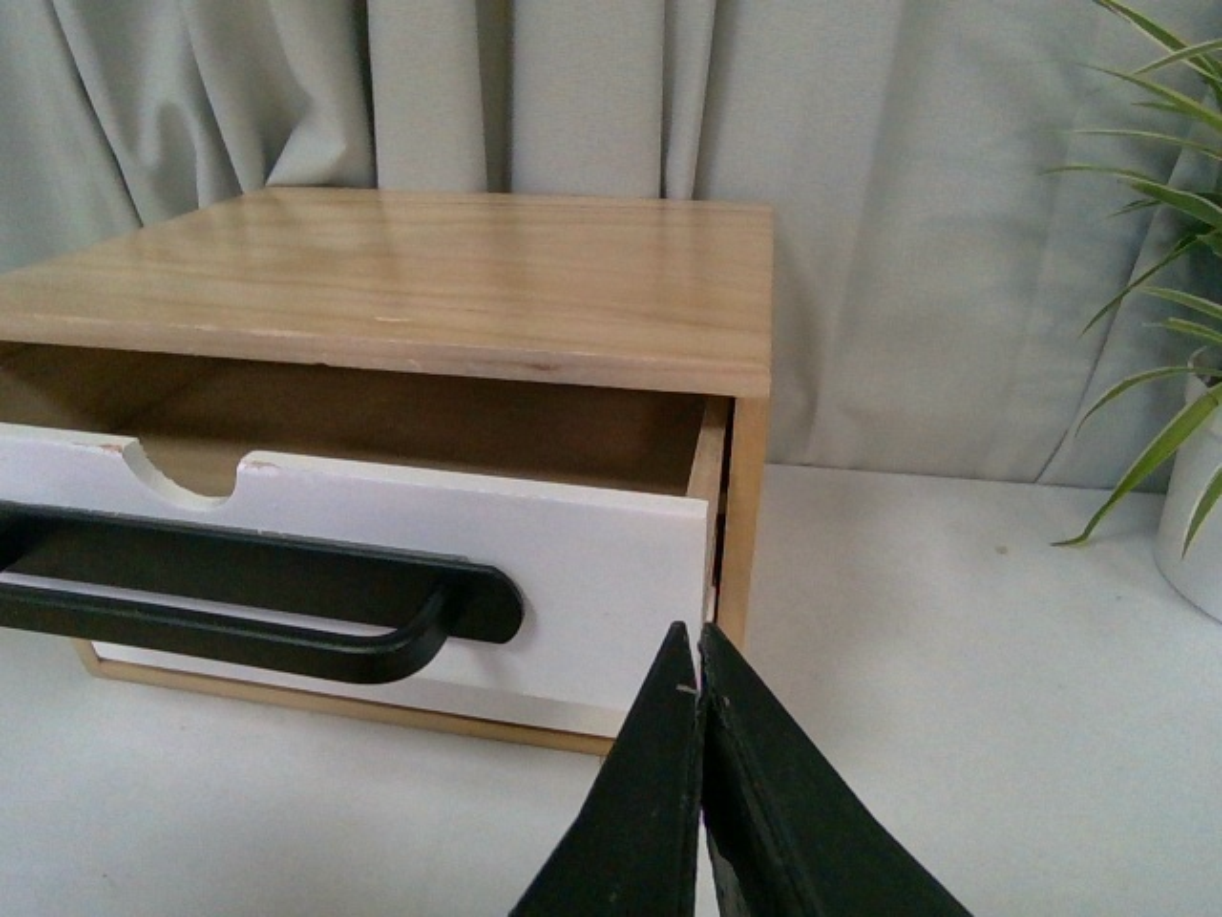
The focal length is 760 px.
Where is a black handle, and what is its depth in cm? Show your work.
Pixel: (426, 597)
Edges: (249, 664), (264, 535)
Size in the image = √((264 − 249)² + (664 − 535)²) = 130 px
Actual size ≈ 4.0 cm
Distance = focal length × actual size ÷ size in the image = 760 × 4.0 ÷ 130 = 23.4 cm
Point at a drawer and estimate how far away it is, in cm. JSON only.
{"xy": [541, 511], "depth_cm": 20.6}
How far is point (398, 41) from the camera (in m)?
0.465
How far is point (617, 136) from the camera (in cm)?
47.5
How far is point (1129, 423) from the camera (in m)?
0.538
